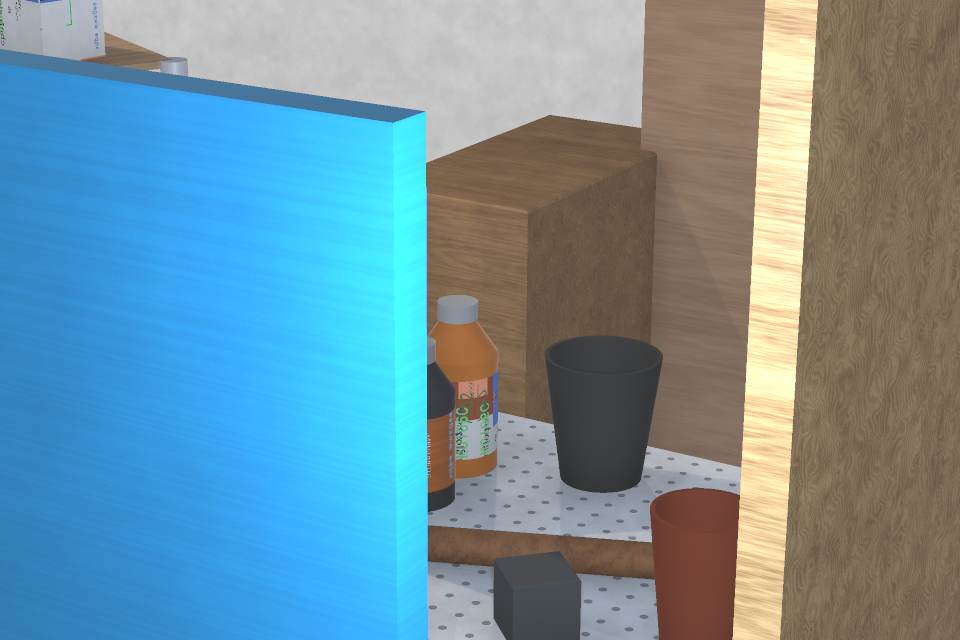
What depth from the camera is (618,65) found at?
4166 millimetres

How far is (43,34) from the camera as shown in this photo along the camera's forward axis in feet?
4.77

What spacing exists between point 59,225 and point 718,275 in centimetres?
232.8

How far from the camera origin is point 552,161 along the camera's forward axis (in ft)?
9.75

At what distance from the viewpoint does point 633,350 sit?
151.3cm

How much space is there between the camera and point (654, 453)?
1.56 meters

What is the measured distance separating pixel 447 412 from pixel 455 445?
2.68 inches

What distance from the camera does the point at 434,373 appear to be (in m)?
1.43

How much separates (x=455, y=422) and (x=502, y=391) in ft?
4.36

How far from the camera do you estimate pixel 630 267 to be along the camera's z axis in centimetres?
301.8

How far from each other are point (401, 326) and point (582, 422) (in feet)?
2.56

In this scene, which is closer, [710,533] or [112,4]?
[710,533]

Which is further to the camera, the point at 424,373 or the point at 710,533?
the point at 710,533

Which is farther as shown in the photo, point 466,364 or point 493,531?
point 466,364

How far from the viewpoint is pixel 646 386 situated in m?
1.46

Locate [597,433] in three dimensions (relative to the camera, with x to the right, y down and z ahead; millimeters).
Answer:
(85, 82, 1463)

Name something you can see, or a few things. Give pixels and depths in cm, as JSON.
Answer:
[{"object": "cup", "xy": [602, 409], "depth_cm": 145.3}, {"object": "block", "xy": [537, 597], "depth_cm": 124.6}]

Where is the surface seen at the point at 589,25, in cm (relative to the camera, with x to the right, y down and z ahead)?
(22.5, -60.6, 415.8)
